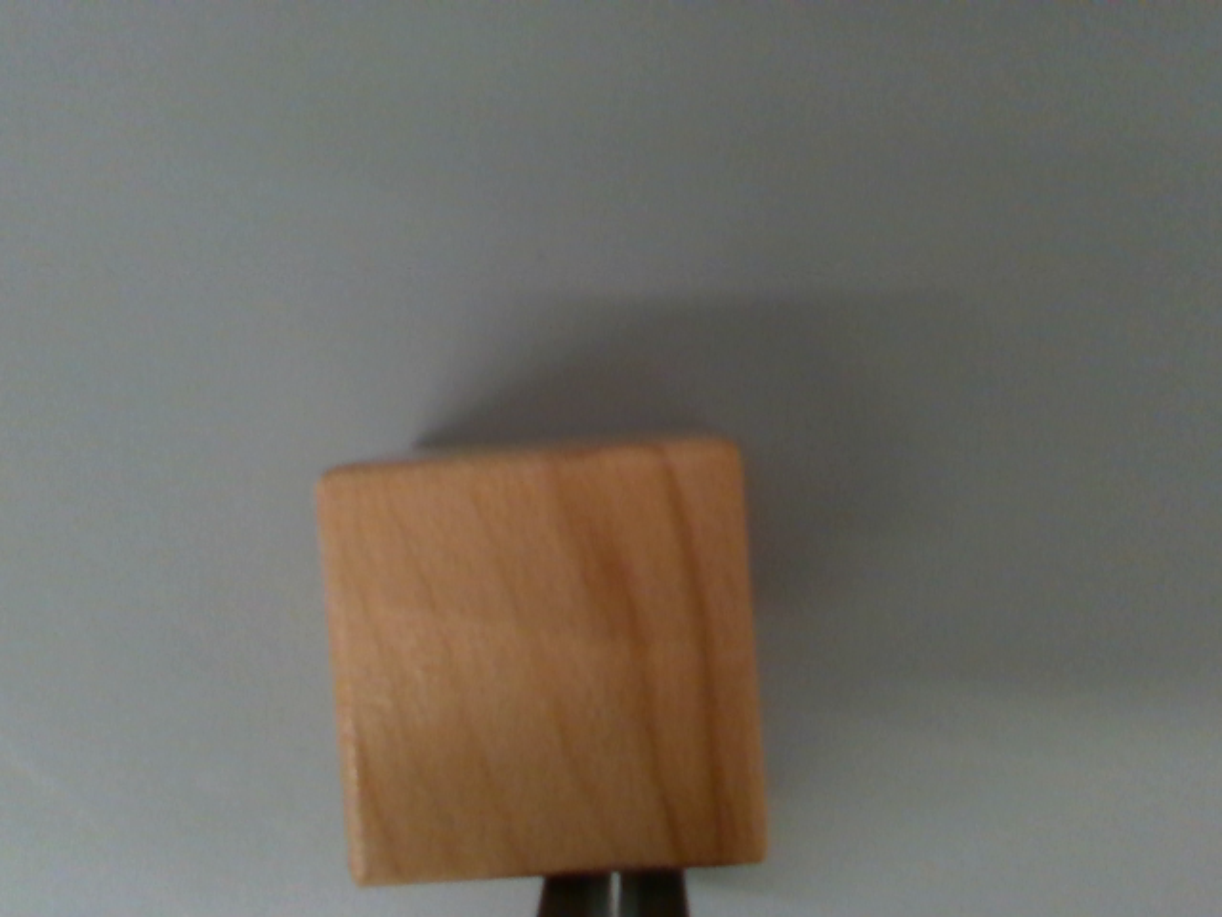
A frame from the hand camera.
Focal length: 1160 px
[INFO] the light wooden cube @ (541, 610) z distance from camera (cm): 11.7
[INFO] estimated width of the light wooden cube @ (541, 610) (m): 0.042
